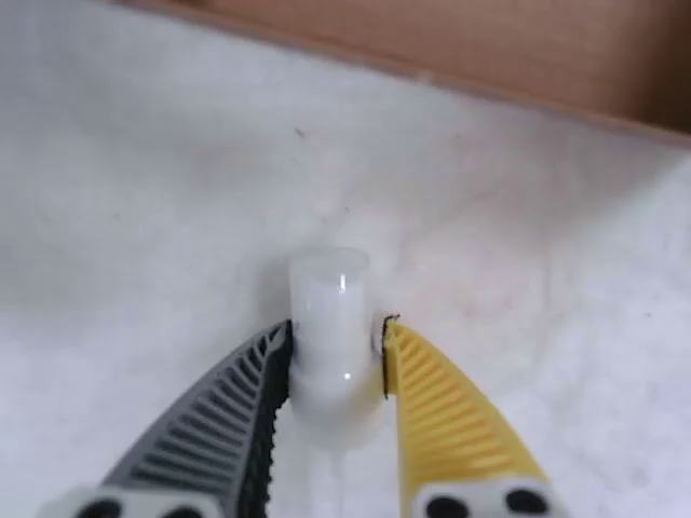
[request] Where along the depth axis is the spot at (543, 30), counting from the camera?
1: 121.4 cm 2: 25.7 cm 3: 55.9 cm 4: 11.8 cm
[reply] 4
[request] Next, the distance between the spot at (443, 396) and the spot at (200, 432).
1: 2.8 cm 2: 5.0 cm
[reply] 2
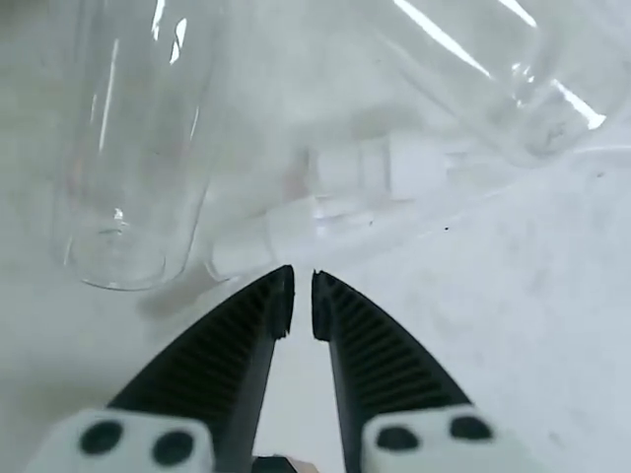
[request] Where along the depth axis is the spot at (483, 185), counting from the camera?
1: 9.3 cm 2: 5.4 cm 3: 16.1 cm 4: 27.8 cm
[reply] 3
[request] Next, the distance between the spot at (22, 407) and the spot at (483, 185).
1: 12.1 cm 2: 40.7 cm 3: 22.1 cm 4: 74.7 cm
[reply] 3
